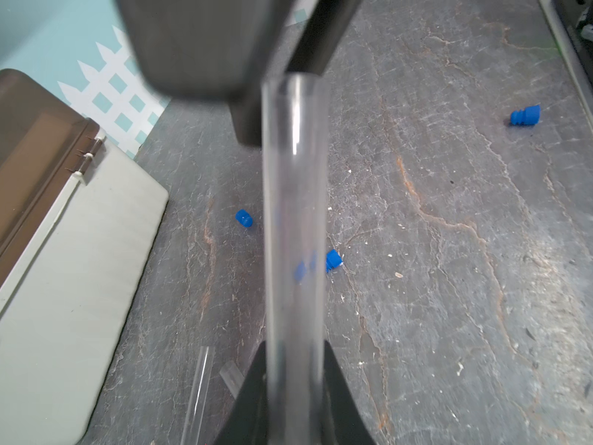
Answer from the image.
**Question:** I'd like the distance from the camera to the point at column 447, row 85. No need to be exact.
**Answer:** Estimated at 0.32 meters.

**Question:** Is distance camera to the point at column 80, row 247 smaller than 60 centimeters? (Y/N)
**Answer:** Y

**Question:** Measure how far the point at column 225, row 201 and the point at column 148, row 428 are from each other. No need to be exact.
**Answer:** approx 0.25 meters

